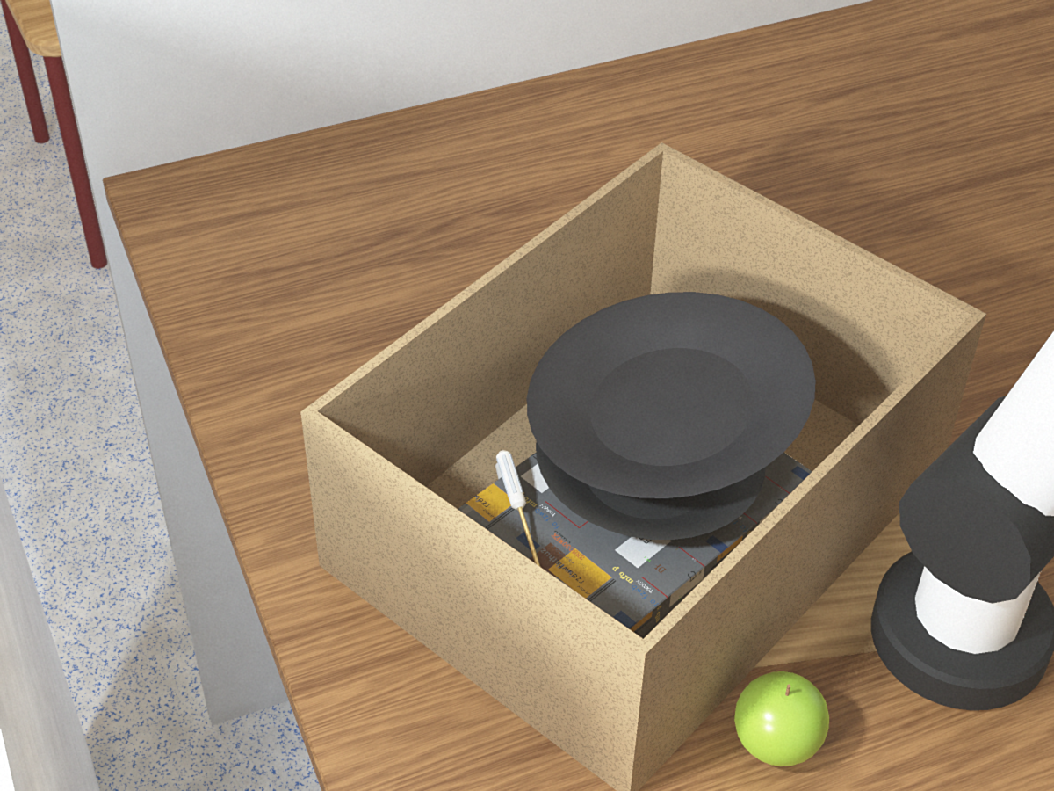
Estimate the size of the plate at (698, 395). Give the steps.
Actual size ≈ 21.1 cm
Endpoints: (527, 395), (814, 395)
Size in pixels = 814 - 527 = 287 px
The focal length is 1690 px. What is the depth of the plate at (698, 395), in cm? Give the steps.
Distance = focal length * actual size / size in pixels = 1690 * 21.1 / 287 = 124.2 cm
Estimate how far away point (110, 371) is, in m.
2.715
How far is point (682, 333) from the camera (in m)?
1.298
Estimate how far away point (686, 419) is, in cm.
123.9
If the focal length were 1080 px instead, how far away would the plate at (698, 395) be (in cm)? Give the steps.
Distance = focal length * actual size / size in pixels = 1080 * 21.1 / 287 = 79.4 cm
